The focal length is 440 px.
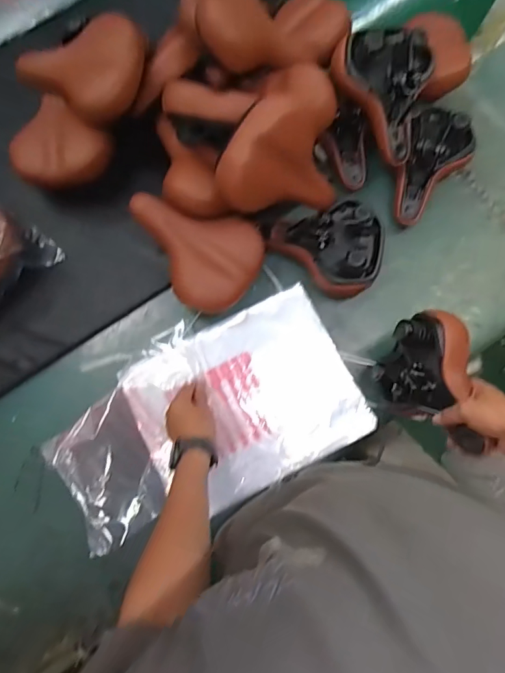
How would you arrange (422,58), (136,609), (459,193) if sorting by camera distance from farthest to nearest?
(459,193)
(422,58)
(136,609)

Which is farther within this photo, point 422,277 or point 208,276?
point 422,277

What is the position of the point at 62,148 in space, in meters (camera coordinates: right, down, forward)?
(-0.354, -0.350, 0.798)

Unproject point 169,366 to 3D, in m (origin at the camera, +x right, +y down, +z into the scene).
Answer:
(-0.152, 0.054, 0.809)

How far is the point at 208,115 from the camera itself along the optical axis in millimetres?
715

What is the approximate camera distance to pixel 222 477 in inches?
31.52

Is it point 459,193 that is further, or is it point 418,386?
point 459,193

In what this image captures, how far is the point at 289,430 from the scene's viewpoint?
0.83 m

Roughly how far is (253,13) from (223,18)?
0.258ft

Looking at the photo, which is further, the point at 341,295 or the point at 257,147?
the point at 341,295

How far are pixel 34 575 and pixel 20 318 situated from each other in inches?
17.82

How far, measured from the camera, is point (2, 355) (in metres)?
0.83

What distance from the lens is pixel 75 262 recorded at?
2.846ft

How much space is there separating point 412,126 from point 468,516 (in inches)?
29.81

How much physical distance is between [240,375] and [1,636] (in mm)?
597

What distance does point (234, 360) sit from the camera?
84.4cm

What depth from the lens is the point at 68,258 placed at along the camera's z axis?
0.86m

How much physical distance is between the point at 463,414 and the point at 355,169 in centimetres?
51.2

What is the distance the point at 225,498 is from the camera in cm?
79.2

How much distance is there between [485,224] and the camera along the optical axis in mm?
897

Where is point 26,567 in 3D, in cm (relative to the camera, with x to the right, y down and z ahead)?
(-39.7, 40.4, 79.5)

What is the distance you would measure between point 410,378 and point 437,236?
0.39 m

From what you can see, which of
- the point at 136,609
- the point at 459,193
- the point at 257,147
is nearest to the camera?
the point at 136,609
